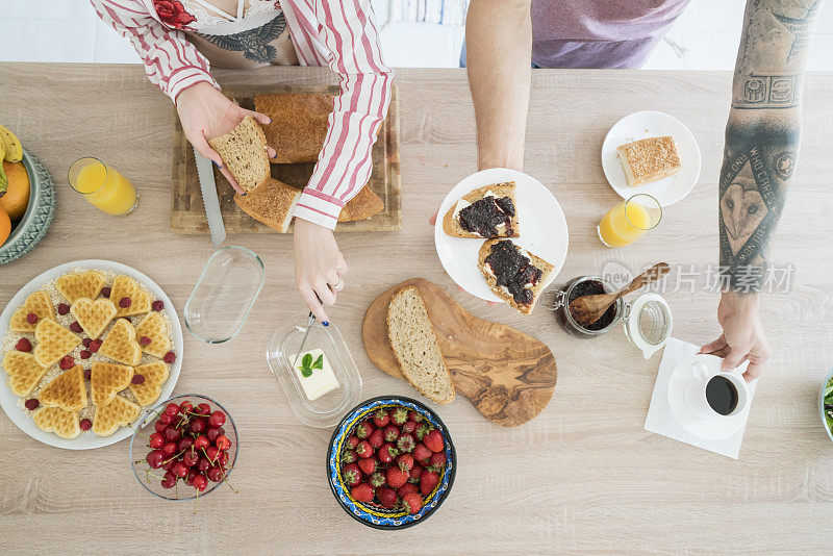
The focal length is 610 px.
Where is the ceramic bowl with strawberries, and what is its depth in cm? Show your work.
Position in the image: (390, 462)
Edge pixels: (380, 528), (402, 397)
Span in the image = sqrt((402 - 380)**2 + (528 - 397)**2) = 133 px
Real span ~ 19.8 cm
Depth = focal length * real span / span in the image = 610 * 19.8 / 133 = 90.8 cm
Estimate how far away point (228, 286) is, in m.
0.968
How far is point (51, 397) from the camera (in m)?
0.900
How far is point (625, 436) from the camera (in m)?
0.983
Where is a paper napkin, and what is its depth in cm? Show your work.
Position in the image: (664, 413)
Edge pixels: (659, 362), (733, 458)
Span in the image = sqrt((733 - 659)**2 + (458 - 362)**2) = 121 px
Real span ~ 19.6 cm
Depth = focal length * real span / span in the image = 610 * 19.6 / 121 = 98.8 cm
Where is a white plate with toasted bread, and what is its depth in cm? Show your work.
Position in the image: (530, 228)
Edge pixels: (438, 255), (560, 207)
Span in the image = sqrt((560 - 438)**2 + (255 - 207)**2) = 131 px
Real span ~ 20.0 cm
Depth = focal length * real span / span in the image = 610 * 20.0 / 131 = 93.1 cm
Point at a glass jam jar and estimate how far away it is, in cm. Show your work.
Position in the image: (630, 313)
Edge pixels: (543, 295), (670, 329)
Span in the image = sqrt((670 - 543)**2 + (329 - 295)**2) = 131 px
Real span ~ 21.3 cm
Depth = focal length * real span / span in the image = 610 * 21.3 / 131 = 99.2 cm
